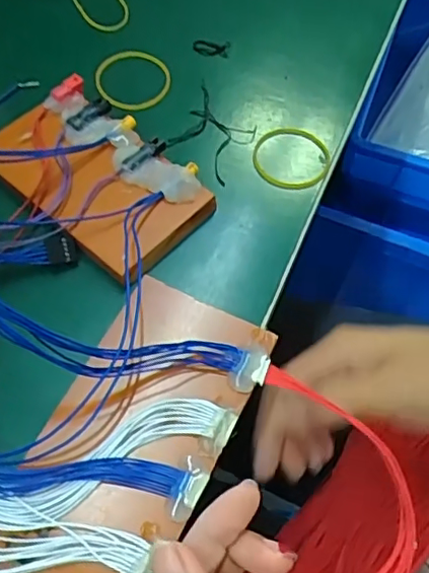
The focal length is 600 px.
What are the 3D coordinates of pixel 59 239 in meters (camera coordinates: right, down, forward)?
(-0.080, -0.024, 0.309)

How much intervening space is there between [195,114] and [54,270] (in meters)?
0.134

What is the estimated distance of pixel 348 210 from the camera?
74.8 centimetres

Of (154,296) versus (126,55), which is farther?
(126,55)

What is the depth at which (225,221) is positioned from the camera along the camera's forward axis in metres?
0.331

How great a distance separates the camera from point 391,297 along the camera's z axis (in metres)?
0.743

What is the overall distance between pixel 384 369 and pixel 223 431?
0.090 metres

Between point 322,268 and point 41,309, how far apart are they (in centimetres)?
49.1

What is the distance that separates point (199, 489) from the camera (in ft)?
0.804

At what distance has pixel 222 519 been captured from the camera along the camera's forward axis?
237 mm

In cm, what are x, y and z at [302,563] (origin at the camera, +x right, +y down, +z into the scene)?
(5.3, 16.7, 35.4)

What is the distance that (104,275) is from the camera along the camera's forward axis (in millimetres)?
315

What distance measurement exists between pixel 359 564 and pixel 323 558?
0.022 meters

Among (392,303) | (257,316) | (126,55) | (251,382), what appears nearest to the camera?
(251,382)

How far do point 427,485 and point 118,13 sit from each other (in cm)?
37.0

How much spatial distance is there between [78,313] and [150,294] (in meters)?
0.041

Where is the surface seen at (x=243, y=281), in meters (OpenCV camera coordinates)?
(0.015, -0.003, 0.312)

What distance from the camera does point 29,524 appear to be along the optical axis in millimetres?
237

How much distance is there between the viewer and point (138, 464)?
251mm

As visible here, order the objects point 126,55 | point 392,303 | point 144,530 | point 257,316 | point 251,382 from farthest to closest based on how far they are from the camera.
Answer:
point 392,303 → point 126,55 → point 257,316 → point 251,382 → point 144,530

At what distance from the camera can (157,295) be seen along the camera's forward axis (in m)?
0.296

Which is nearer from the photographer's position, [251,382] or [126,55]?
[251,382]

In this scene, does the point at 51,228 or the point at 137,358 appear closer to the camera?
the point at 137,358
